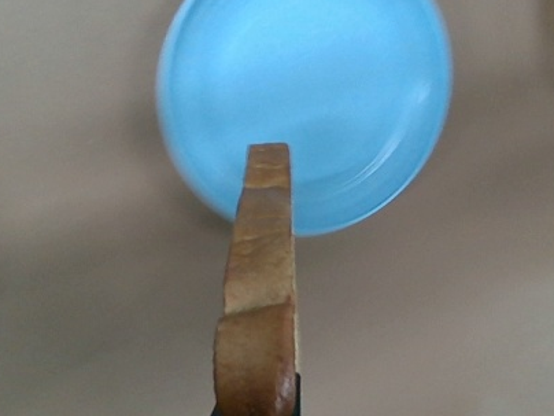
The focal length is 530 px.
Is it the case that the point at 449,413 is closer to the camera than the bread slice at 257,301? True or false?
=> False
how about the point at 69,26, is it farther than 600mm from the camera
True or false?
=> False
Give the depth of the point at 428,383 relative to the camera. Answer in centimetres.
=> 49.9cm
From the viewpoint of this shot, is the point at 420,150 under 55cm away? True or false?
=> True
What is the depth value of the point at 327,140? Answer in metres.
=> 0.382m
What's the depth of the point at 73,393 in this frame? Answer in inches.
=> 16.1in
